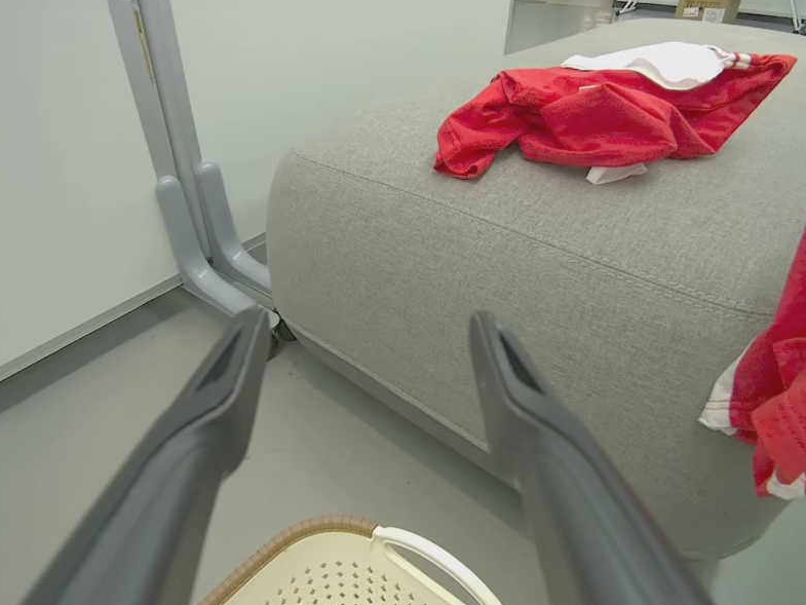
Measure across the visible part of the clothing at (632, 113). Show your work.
Real size ≈ 26.8 cm
Endpoints: (441, 127), (759, 104)
Apparent size = √((759 - 441)² + (127 - 104)²) = 319 px
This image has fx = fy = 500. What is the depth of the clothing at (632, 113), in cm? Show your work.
Depth = focal length · real size / apparent size = 500 · 26.8 / 319 = 42.0 cm
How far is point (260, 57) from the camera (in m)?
0.773
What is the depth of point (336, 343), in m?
0.604
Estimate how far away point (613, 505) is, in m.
0.069
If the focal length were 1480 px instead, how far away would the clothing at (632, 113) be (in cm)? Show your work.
Depth = focal length · real size / apparent size = 1480 · 26.8 / 319 = 124.3 cm
